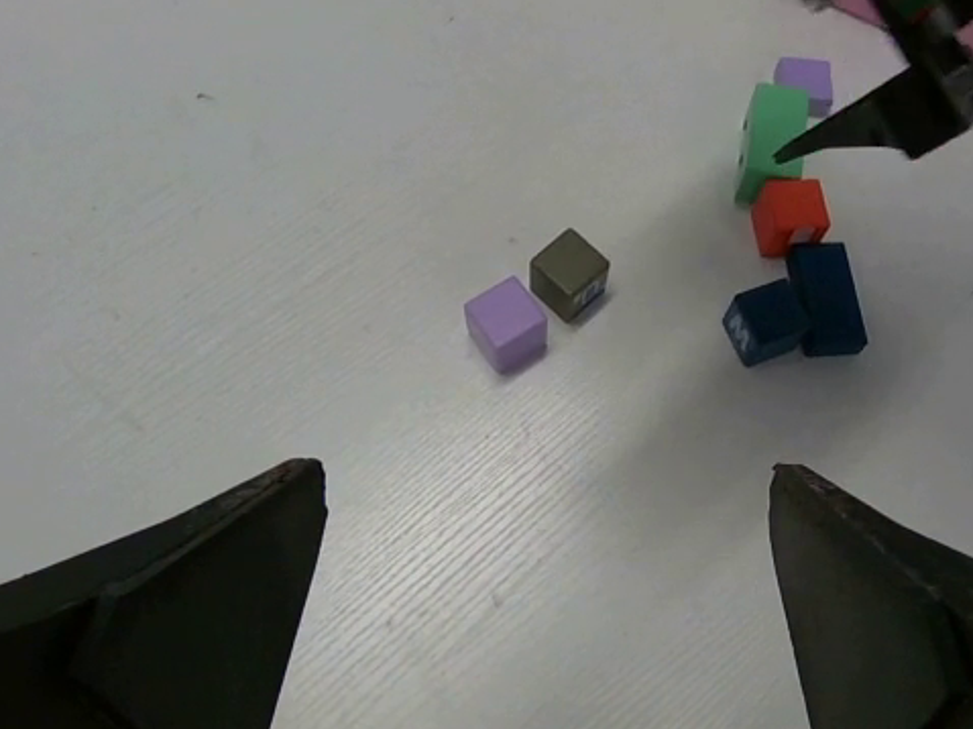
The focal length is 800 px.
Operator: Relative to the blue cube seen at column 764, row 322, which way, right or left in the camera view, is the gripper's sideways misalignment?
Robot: left
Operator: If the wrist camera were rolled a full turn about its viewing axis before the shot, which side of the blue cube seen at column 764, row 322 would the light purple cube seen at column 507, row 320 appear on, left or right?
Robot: left
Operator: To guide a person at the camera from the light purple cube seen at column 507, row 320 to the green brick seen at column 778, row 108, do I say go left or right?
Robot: right
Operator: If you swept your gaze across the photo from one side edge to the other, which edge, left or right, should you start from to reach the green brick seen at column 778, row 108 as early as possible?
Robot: right
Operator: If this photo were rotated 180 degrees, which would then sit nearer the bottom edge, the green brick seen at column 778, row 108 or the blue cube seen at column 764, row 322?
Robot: the green brick
